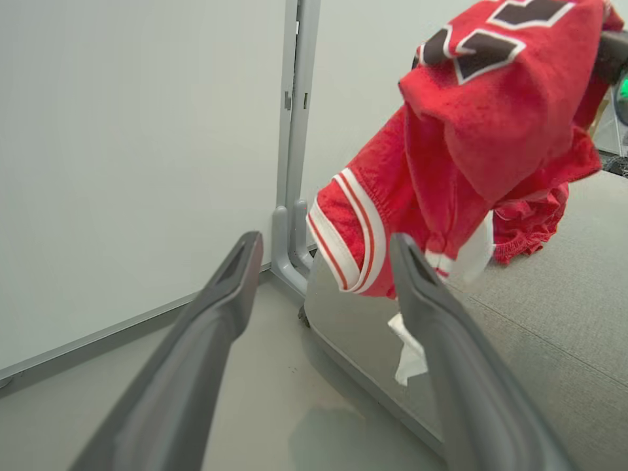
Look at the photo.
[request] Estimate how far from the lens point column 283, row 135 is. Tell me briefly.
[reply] 706 mm.
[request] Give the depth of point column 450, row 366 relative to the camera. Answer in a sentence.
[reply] The camera is 66 mm from point column 450, row 366.
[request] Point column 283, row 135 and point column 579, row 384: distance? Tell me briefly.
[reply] Approximately 643 mm.
